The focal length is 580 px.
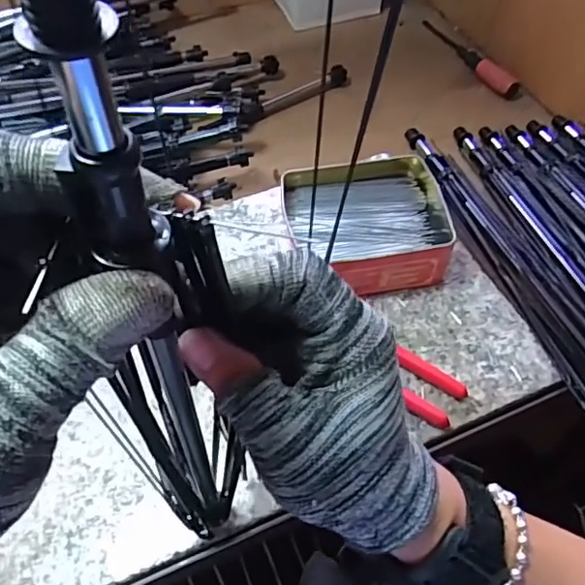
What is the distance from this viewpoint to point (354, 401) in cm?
20.1

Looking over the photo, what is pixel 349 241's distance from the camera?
45.3 centimetres

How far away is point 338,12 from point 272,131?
227mm

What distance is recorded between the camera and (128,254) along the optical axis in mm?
142

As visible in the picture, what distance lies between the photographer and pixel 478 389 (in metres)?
0.409

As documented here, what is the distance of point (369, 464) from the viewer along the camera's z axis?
0.666 ft

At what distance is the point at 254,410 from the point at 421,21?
26.07 inches

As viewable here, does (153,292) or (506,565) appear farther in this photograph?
(506,565)

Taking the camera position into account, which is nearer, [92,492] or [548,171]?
[92,492]

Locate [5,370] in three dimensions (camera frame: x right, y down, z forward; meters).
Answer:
(-0.066, 0.018, 0.134)

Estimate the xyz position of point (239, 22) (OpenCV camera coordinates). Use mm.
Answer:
(-65, -333, 720)

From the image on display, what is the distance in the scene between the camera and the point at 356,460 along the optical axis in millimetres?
201

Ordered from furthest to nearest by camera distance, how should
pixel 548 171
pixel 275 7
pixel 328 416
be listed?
pixel 275 7 > pixel 548 171 > pixel 328 416

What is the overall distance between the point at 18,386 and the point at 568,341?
38.7 cm

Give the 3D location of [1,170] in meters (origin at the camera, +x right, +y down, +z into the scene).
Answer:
(-0.064, -0.027, 0.129)

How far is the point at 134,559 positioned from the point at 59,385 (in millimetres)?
256

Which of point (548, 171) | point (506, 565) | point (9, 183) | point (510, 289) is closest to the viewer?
point (9, 183)

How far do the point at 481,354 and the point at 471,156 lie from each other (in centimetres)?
23.5

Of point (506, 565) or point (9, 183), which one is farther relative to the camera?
point (506, 565)

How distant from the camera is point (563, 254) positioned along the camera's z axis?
0.472 meters

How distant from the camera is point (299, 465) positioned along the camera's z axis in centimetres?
19.6

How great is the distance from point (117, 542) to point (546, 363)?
0.313m

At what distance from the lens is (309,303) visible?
19.7 centimetres
